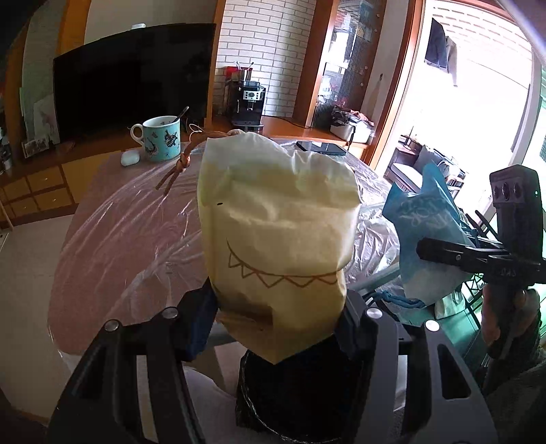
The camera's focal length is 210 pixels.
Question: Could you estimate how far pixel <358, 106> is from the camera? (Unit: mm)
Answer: 1676 millimeters.

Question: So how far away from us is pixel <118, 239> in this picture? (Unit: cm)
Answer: 21.9 centimeters.

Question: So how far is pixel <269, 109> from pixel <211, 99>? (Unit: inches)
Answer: 27.4 inches.

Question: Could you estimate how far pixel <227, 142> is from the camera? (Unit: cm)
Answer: 9.0 centimeters.

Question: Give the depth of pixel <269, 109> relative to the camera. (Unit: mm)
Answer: 1753 millimeters.

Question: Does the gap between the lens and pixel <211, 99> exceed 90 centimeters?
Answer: Yes.

